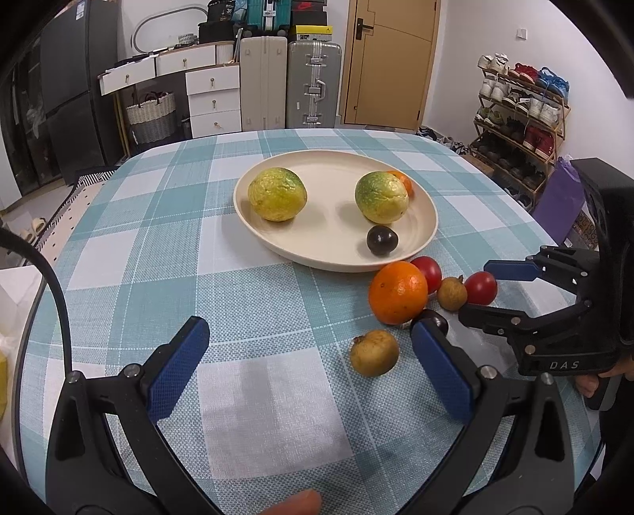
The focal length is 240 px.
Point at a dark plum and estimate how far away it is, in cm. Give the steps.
Pixel: (382, 239)
Opposite edges: (369, 229), (391, 251)
Span in pixels = √((391 - 369)² + (251 - 229)²) = 31 px
Actual span ≈ 2.9 cm
Depth = focal length × actual span / span in pixels = 240 × 2.9 / 31 = 22.5 cm
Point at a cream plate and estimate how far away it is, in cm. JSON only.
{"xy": [428, 221], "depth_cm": 24.9}
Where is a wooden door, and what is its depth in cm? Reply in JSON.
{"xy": [388, 59], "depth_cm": 177.1}
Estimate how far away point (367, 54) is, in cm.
171.7
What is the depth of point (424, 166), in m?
0.410
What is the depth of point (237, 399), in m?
0.128
